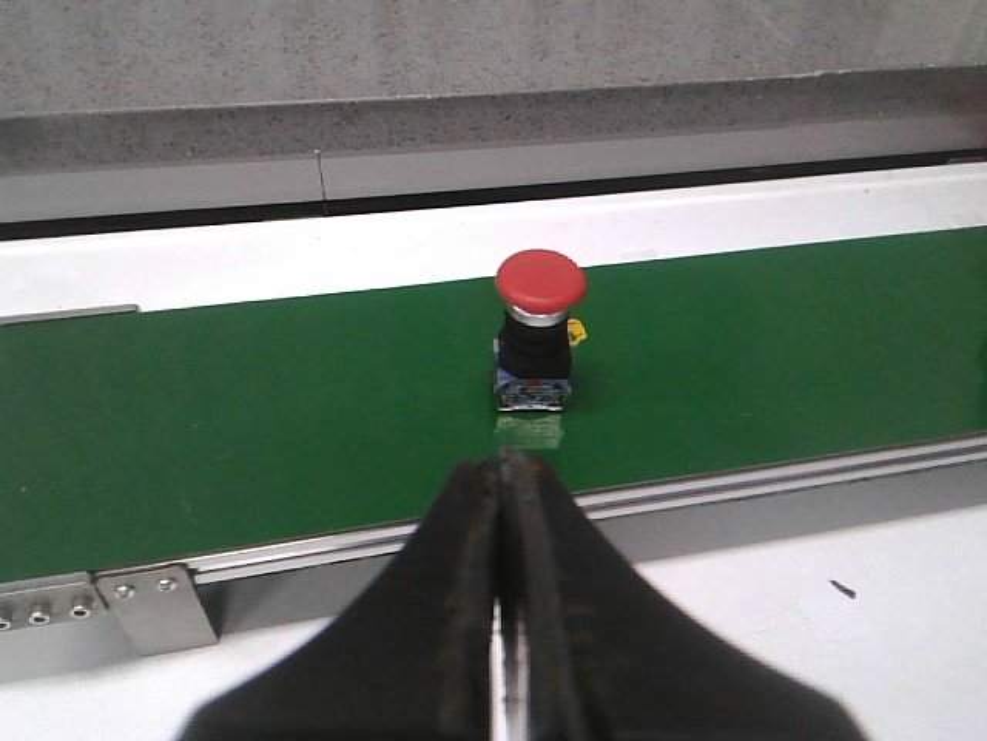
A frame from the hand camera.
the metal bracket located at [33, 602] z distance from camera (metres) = 0.291
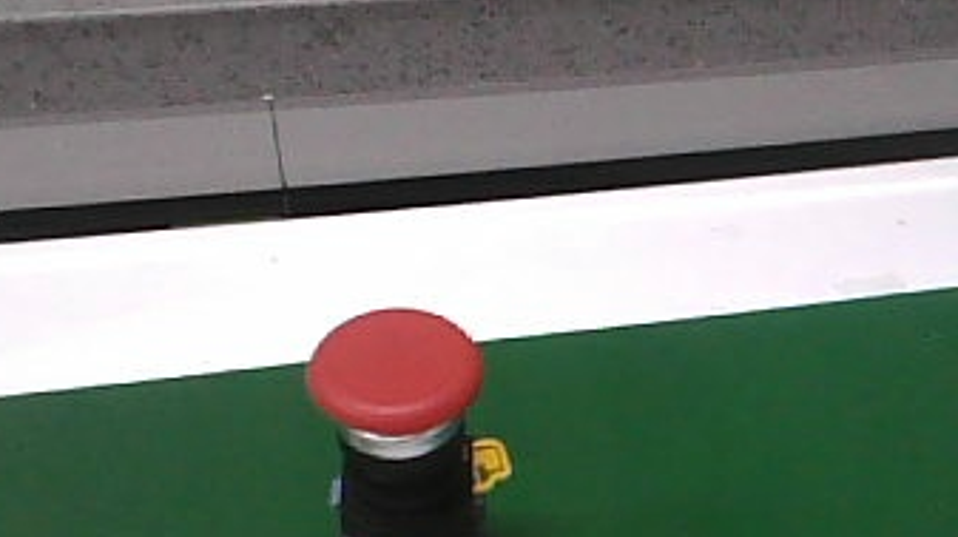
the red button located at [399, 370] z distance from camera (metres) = 0.303
